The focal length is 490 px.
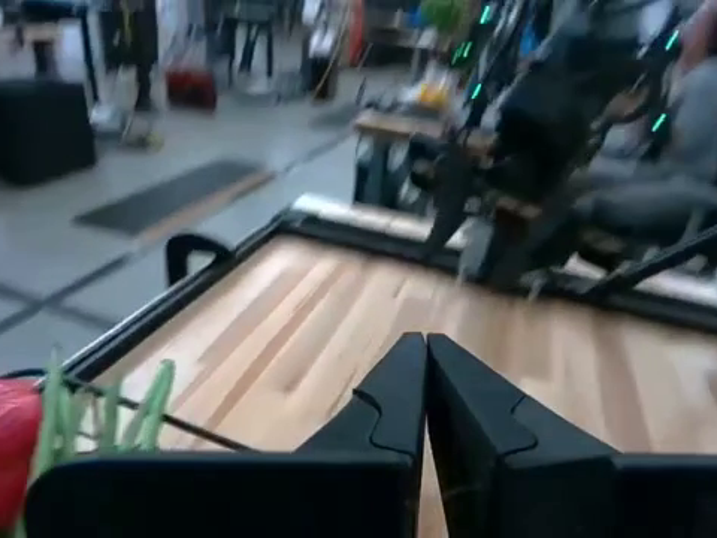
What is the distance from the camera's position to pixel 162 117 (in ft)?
15.53

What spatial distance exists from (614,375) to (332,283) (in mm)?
377

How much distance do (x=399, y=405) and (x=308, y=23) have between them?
5.59 meters

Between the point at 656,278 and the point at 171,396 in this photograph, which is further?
the point at 656,278

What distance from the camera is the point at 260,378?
1.641 feet

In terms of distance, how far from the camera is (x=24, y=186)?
302.5 cm

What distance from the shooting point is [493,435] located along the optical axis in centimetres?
6.2

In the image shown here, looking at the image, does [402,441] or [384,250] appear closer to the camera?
[402,441]

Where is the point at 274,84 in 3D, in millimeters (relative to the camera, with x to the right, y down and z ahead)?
(-924, -2035, 5408)

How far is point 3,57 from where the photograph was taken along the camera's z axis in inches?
128.29

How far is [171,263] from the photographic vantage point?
684mm

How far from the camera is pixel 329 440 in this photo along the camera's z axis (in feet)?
0.20

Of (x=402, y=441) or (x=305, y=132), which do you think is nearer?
(x=402, y=441)

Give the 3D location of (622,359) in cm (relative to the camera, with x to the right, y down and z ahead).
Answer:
(32.3, 11.1, 57.1)

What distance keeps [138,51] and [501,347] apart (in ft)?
14.94

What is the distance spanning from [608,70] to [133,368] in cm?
49.5

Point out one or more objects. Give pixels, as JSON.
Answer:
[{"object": "seated person", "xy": [698, 103]}]

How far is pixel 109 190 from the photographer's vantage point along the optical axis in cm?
313.2
